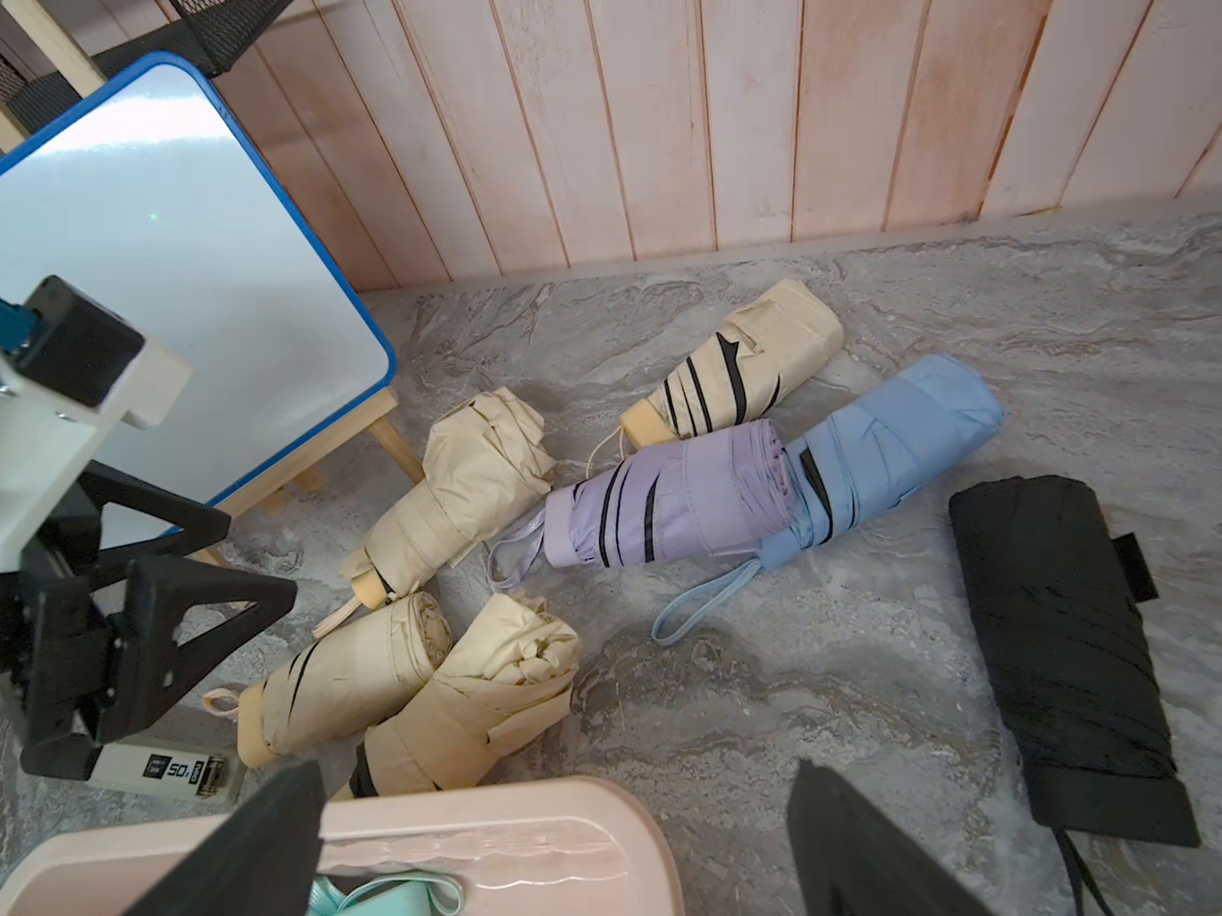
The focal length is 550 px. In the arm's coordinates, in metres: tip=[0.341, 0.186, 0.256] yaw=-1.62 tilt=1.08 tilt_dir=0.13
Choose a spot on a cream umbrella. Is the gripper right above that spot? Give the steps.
Cream umbrella: at (496, 692)
Spot straight below the gripper: (665, 832)
Offset right in the picture ≈ -0.101 m
Offset up in the picture ≈ 0.067 m
Picture right, in the arm's axes = (cos(yaw), sin(yaw)) = (cos(-1.62), sin(-1.62)) = (-0.049, -0.999)
Picture up, in the arm's axes = (-sin(yaw), cos(yaw)) = (0.999, -0.049)
Move = offset right × picture right + offset up × picture up = -0.101 × (-0.049, -0.999) + 0.067 × (0.999, -0.049) = (0.072, 0.098) m
New position = tip + move = (0.341, 0.186) + (0.072, 0.098) = (0.413, 0.284) m
Length of the move = √(0.072² + 0.098²) = 0.122 m
Lined up (within 0.02 m)? 0.122 ≥ 0.02, so no
